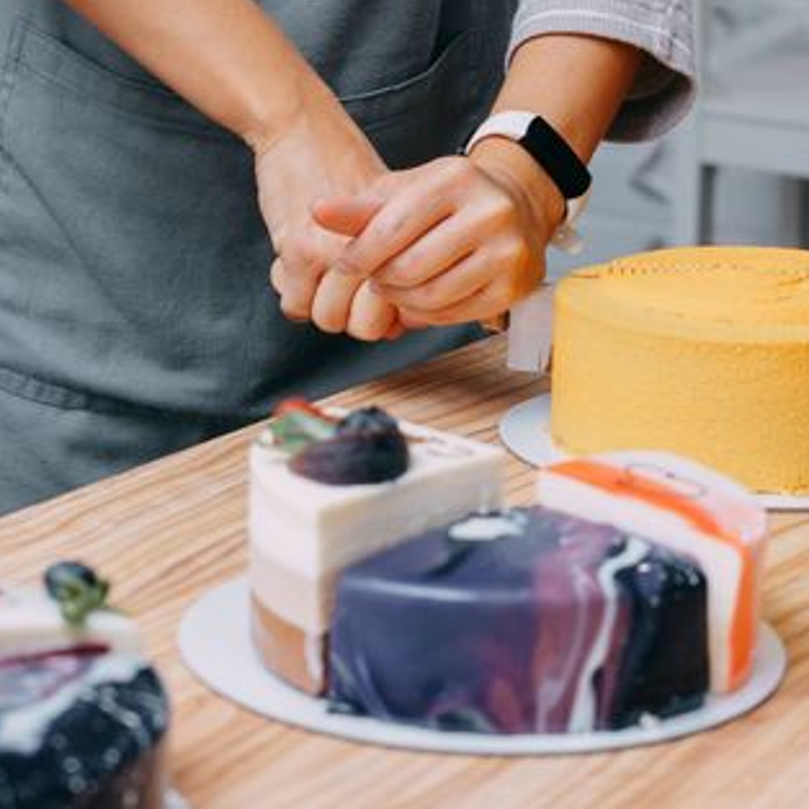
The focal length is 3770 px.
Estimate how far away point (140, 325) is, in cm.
172.7
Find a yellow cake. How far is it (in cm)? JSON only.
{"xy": [753, 367], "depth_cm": 152.5}
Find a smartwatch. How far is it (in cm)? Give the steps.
Location: (547, 161)
Edge pixels: (506, 112), (580, 248)
Span in pixels = sqrt((580 - 506)^2 + (248 - 112)^2) = 155 px
Actual span ≈ 6.9 cm
Depth = focal length * actual span / span in pixels = 3770 * 6.9 / 155 = 167.8 cm
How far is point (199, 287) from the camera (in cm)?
173.0
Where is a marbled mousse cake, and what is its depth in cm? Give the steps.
Location: (498, 580)
Edge pixels: (256, 550), (756, 611)
Span in pixels = sqrt((756 - 256)^2 + (611 - 550)^2) = 504 px
Actual span ≈ 17.1 cm
Depth = focal length * actual span / span in pixels = 3770 * 17.1 / 504 = 127.9 cm
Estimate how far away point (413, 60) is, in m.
1.75
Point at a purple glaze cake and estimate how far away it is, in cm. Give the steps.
Location: (521, 627)
Edge pixels: (331, 632), (707, 622)
Span in pixels = sqrt((707 - 331)^2 + (632 - 622)^2) = 376 px
Actual span ≈ 12.7 cm
Depth = focal length * actual span / span in pixels = 3770 * 12.7 / 376 = 127.3 cm
